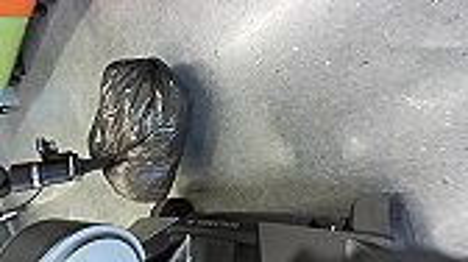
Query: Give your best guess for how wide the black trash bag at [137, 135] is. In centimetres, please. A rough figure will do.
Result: Maybe 21 cm.
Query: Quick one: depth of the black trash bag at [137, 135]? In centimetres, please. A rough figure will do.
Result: The depth is 57 cm.
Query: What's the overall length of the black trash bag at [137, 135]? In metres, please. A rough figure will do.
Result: It measures roughly 0.33 m.
